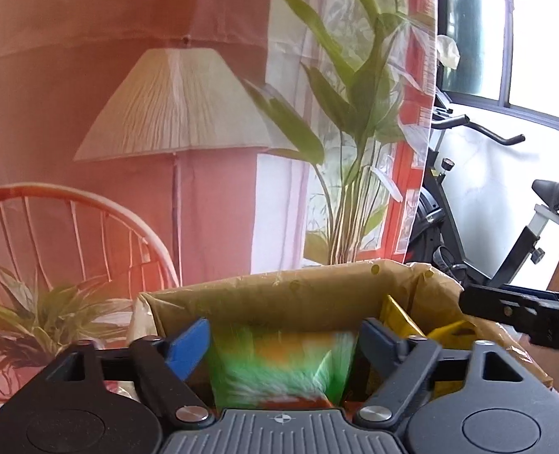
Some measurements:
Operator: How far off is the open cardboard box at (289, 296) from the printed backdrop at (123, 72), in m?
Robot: 0.28
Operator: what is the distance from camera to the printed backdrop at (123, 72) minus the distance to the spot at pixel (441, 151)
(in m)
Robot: -0.92
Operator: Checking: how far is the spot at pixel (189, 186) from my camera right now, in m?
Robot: 0.35
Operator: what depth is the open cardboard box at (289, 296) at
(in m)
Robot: 0.28
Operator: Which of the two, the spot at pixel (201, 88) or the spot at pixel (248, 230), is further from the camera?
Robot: spot at pixel (248, 230)
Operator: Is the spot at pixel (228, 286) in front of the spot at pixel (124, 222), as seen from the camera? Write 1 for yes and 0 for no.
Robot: 1
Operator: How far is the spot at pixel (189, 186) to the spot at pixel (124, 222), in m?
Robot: 0.09
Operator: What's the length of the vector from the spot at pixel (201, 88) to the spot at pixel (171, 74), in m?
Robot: 0.04
